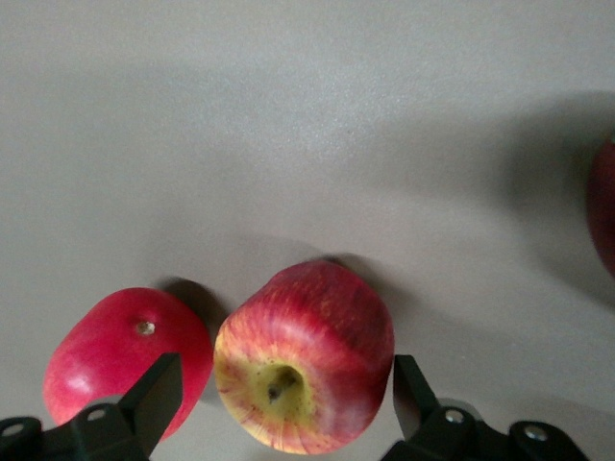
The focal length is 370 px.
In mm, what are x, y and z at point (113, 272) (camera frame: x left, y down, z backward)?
(123, 24, -232)

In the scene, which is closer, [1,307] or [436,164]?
[436,164]

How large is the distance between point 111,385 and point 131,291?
0.048 metres

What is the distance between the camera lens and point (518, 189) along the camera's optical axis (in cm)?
14.8

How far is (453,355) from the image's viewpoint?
17.4 centimetres

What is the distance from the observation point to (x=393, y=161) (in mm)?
162

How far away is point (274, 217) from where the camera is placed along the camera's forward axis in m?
0.187

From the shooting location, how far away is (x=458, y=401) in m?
0.121

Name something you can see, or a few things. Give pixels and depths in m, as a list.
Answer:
- apple (305, 354): 0.126 m

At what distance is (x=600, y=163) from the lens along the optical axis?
115 millimetres

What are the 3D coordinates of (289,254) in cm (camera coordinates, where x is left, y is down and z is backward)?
(1.1, 1.0, -18.9)

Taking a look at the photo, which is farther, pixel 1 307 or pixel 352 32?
pixel 1 307

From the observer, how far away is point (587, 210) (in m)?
0.121

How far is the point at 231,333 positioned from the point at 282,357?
0.023m

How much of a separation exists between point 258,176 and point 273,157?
12 mm

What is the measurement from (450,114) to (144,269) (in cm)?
18.6

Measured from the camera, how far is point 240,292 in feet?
0.671

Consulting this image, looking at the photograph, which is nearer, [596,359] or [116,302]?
[596,359]
